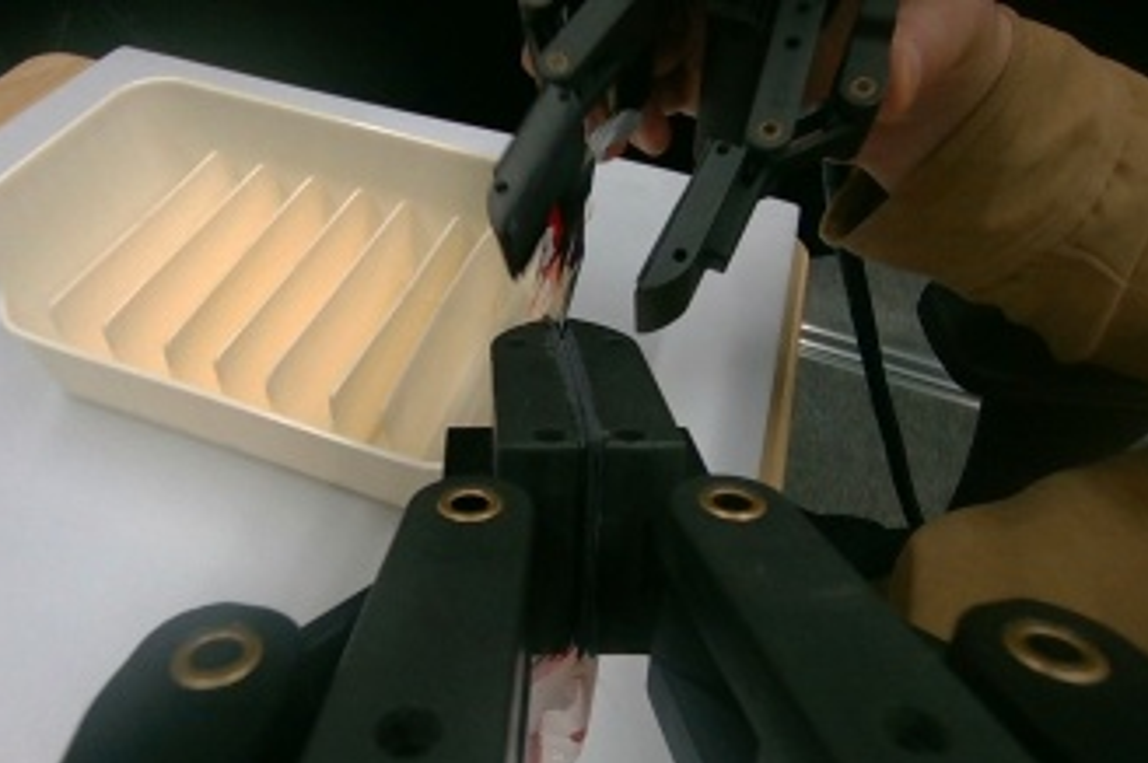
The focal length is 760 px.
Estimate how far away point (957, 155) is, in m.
0.284
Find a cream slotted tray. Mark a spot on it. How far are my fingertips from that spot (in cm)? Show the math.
Where the fingertips would meet: at (545, 387), depth ≈ 10.8 cm
Cream slotted tray: at (302, 306), depth ≈ 34.3 cm
Ahead = object depth - fingertip depth = 34.3 - 10.8 = 23.5 cm
Right of the fingertips ≈ -9.9 cm
Down from the fingertips ≈ -4.7 cm
Straight-line distance = √(ahead² + right² + down²) = √(23.5² + (-9.9)² + (-4.7)²) = 25.9 cm
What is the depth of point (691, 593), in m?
0.072
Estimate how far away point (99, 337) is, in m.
0.329
